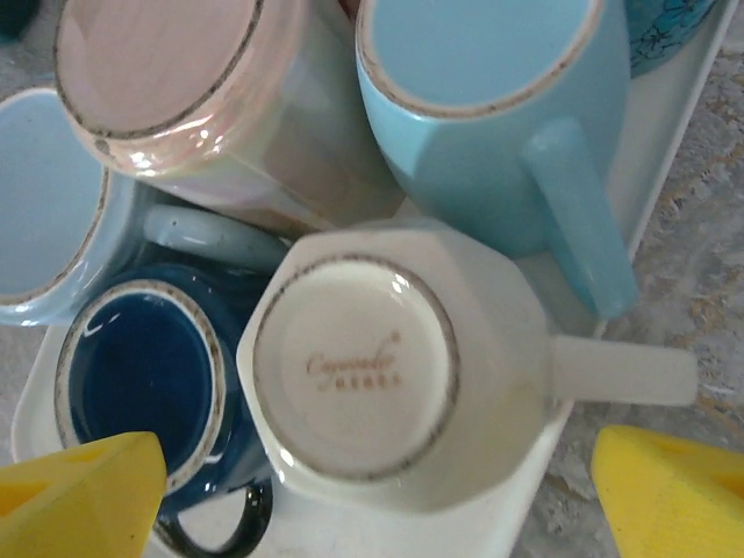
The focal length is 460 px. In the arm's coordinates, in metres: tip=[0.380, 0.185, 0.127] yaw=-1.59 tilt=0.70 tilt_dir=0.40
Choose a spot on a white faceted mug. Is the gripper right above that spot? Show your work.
White faceted mug: at (356, 366)
Going straight down, the gripper lands at: (378, 451)
Error right in the picture ≈ -0.004 m
Error up in the picture ≈ 0.017 m
Picture right, in the arm's axes = (cos(yaw), sin(yaw)) = (cos(-1.59), sin(-1.59)) = (-0.019, -1.000)
Picture up, in the arm's axes = (-sin(yaw), cos(yaw)) = (1.000, -0.019)
Move = error right · picture right + error up · picture up = -0.004 · (-0.019, -1.000) + 0.017 · (1.000, -0.019) = (0.017, 0.004) m
Target = tip + move = (0.380, 0.185) + (0.017, 0.004) = (0.397, 0.189) m
Distance to move = √(0.017² + 0.004²) = 0.017 m
Lined up (within 0.02 m)? 0.017 < 0.02, so yes
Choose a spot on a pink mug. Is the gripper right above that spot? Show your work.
Pink mug: at (174, 80)
Going straight down, the gripper lands at: (378, 451)
Error right in the picture ≈ -0.050 m
Error up in the picture ≈ 0.089 m
Picture right, in the arm's axes = (cos(yaw), sin(yaw)) = (cos(-1.59), sin(-1.59)) = (-0.019, -1.000)
Picture up, in the arm's axes = (-sin(yaw), cos(yaw)) = (1.000, -0.019)
Move = error right · picture right + error up · picture up = -0.050 · (-0.019, -1.000) + 0.089 · (1.000, -0.019) = (0.090, 0.048) m
Target = tip + move = (0.380, 0.185) + (0.090, 0.048) = (0.470, 0.233) m
Distance to move = √(0.090² + 0.048²) = 0.102 m
Lined up (within 0.02 m)? 0.102 ≥ 0.02, so no
